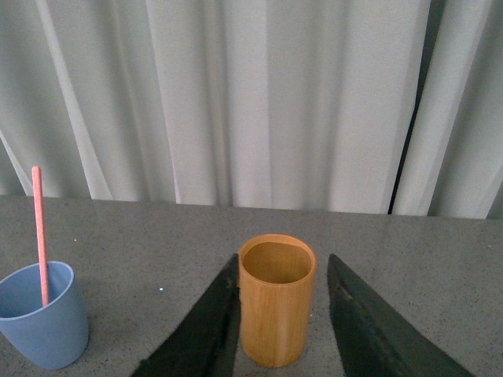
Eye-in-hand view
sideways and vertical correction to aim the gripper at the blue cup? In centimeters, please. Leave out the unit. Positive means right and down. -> [-21.6, 21.5]
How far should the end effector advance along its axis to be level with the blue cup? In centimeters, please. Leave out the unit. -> 12.6
